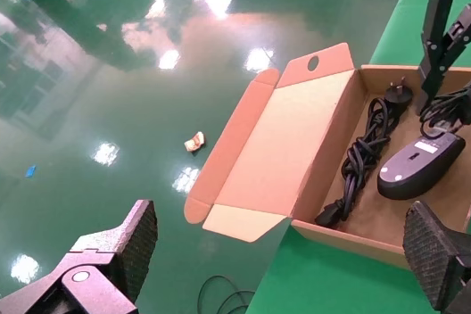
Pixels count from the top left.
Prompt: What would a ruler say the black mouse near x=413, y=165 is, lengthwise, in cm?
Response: 10.2 centimeters

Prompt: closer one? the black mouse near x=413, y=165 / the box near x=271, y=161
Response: the black mouse

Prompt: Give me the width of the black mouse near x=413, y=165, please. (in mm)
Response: 52 millimeters

